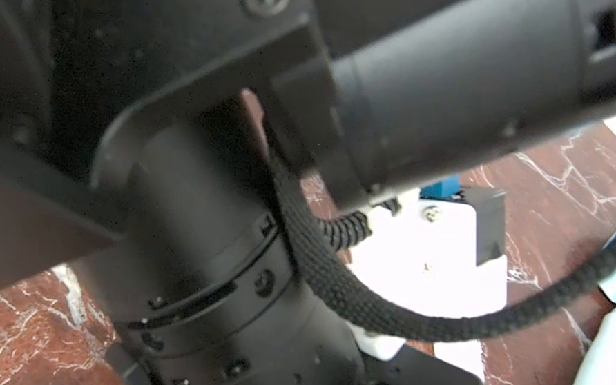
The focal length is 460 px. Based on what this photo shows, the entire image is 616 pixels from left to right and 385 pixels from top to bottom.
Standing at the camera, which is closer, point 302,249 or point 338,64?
point 338,64

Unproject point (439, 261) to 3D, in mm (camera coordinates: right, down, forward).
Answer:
(44, 23, 185)

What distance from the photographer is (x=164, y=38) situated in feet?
0.20

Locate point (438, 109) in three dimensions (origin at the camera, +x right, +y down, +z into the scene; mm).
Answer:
(19, -12, 78)

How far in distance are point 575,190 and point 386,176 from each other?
38.3cm

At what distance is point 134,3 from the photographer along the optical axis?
0.207ft

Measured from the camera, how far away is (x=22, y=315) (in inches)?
7.04

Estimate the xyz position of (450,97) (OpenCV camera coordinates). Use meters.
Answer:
(0.020, -0.013, 0.078)

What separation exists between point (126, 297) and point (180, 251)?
1.7cm

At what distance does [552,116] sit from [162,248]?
2.73 inches

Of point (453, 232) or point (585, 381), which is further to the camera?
point (585, 381)

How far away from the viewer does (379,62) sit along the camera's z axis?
74mm

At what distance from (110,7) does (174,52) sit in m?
0.01

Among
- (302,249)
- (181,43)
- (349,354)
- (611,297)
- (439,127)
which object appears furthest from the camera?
(611,297)

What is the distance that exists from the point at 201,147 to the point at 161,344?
43mm

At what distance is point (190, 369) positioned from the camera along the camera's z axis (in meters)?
0.10

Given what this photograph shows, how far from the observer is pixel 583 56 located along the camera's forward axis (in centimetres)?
7.7

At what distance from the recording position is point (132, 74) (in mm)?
59

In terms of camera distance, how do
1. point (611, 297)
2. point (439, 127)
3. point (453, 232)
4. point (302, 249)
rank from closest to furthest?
1. point (439, 127)
2. point (302, 249)
3. point (453, 232)
4. point (611, 297)

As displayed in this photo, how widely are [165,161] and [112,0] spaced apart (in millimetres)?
29

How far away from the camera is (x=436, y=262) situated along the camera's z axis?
0.610 ft

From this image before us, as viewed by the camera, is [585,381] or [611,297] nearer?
[585,381]

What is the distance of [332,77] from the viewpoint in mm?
67
